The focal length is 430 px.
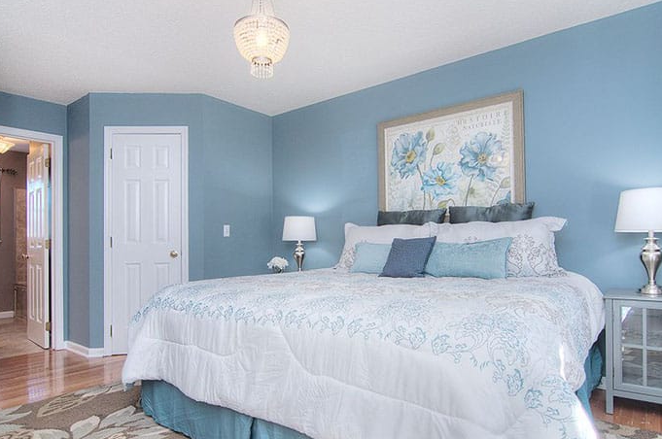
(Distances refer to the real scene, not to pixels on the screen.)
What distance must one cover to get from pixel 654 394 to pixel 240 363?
7.46 feet

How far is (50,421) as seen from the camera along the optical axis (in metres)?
2.43

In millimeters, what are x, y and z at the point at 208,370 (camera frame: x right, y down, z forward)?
(-566, 699, 1937)

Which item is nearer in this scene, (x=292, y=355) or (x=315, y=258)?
(x=292, y=355)

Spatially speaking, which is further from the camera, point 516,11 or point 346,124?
point 346,124

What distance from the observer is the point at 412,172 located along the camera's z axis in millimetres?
3800

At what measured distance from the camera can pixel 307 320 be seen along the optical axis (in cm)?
165

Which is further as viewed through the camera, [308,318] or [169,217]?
[169,217]

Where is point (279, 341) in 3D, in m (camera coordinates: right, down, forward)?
(-0.21, 0.49, 1.70)

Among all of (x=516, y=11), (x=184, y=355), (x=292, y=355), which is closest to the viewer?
(x=292, y=355)

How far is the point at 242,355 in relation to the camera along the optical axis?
1.81 metres

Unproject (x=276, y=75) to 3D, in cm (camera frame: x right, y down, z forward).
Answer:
(-49, -129, 386)

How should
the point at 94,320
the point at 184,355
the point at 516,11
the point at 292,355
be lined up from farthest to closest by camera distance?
the point at 94,320 > the point at 516,11 > the point at 184,355 > the point at 292,355

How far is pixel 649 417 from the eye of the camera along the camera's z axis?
2417mm

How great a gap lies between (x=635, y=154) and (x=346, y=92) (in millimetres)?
2533

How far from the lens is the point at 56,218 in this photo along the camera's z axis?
4.37 m

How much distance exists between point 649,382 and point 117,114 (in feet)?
15.3

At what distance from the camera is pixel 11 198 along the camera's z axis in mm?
6238

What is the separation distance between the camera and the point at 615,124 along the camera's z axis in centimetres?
287

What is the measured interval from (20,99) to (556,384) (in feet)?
16.4

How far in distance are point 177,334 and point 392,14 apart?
2.35 metres

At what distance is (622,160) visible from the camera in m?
2.83

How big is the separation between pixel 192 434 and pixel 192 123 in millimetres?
3035
